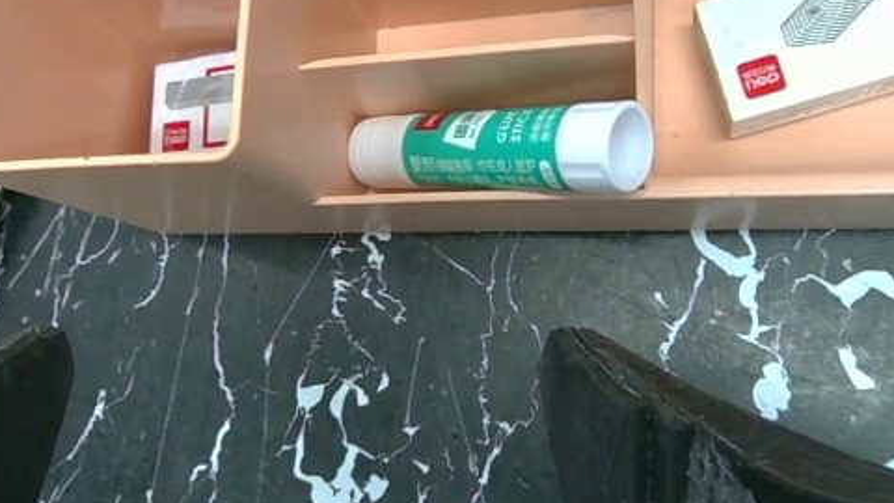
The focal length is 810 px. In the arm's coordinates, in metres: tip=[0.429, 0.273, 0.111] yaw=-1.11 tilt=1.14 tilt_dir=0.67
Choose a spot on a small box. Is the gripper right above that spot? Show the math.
Small box: pixel (887, 17)
Spot straight below the gripper: (444, 372)
Error right in the image ≈ 0.110 m
Error up in the image ≈ 0.067 m
Image right, in the arm's axes = (cos(yaw), sin(yaw)) = (cos(-1.11), sin(-1.11)) = (0.445, -0.896)
Image up, in the arm's axes = (-sin(yaw), cos(yaw)) = (0.896, 0.445)
Move = error right × image right + error up × image up = 0.110 × (0.445, -0.896) + 0.067 × (0.896, 0.445) = (0.109, -0.069) m
New position = tip + move = (0.429, 0.273) + (0.109, -0.069) = (0.538, 0.204) m
Distance to move = √(0.109² + (-0.069)²) = 0.129 m
Lined up (within 0.02 m)? 0.129 ≥ 0.02, so no
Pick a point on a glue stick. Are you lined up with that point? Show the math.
Glue stick: pixel (552, 148)
Spot straight below the gripper: (444, 372)
Error right in the image ≈ 0.042 m
Error up in the image ≈ 0.043 m
Image right, in the arm's axes = (cos(yaw), sin(yaw)) = (cos(-1.11), sin(-1.11)) = (0.445, -0.896)
Image up, in the arm's axes = (-sin(yaw), cos(yaw)) = (0.896, 0.445)
Move = error right × image right + error up × image up = 0.042 × (0.445, -0.896) + 0.043 × (0.896, 0.445) = (0.057, -0.018) m
New position = tip + move = (0.429, 0.273) + (0.057, -0.018) = (0.486, 0.255) m
Distance to move = √(0.057² + (-0.018)²) = 0.060 m
Lined up (within 0.02 m)? 0.060 ≥ 0.02, so no
